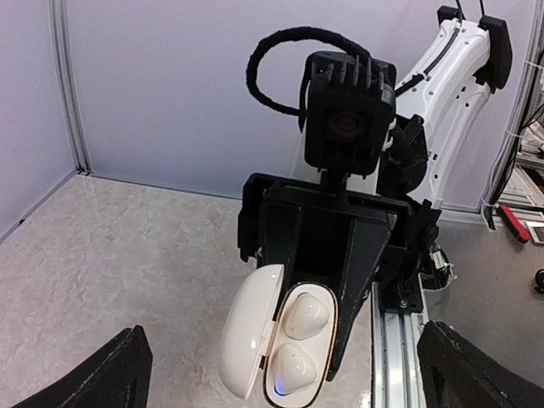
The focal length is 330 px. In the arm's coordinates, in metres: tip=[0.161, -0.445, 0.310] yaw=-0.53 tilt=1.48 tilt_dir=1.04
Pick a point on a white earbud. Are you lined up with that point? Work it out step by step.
White earbud: at (308, 315)
Where the gripper would land if it went straight down: (280, 370)
Gap right in the image: about 0.009 m
Gap up in the image: about 0.019 m
Image right, in the arm's axes = (cos(yaw), sin(yaw)) = (cos(-0.53), sin(-0.53)) = (0.863, -0.506)
Image up, in the arm's axes = (-sin(yaw), cos(yaw)) = (0.506, 0.863)
Move = gap right * image right + gap up * image up = 0.009 * (0.863, -0.506) + 0.019 * (0.506, 0.863) = (0.017, 0.012) m
Target = tip + move = (0.161, -0.445) + (0.017, 0.012) = (0.178, -0.433) m
Length of the move = sqrt(0.017^2 + 0.012^2) = 0.021 m
Lined up (within 0.02 m)? 0.021 >= 0.02, so no
